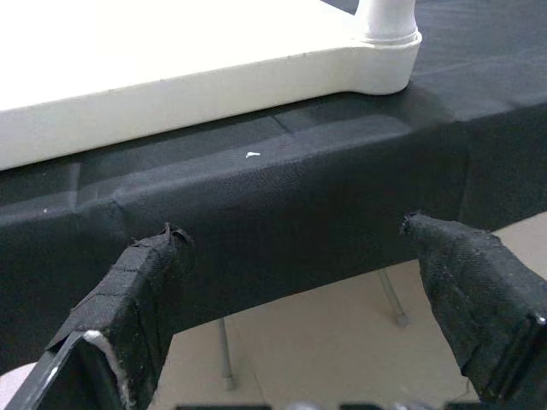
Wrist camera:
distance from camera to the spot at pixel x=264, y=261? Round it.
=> around 24 cm
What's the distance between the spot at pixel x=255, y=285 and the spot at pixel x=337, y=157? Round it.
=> around 11 cm
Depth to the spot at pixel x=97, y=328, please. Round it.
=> around 6 cm
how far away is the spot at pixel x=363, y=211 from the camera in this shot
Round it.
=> around 25 cm
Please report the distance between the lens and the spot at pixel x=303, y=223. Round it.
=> around 24 cm
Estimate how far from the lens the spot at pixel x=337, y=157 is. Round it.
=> around 23 cm
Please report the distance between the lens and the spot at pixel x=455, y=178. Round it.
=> around 26 cm
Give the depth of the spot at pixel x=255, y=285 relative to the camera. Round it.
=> around 25 cm
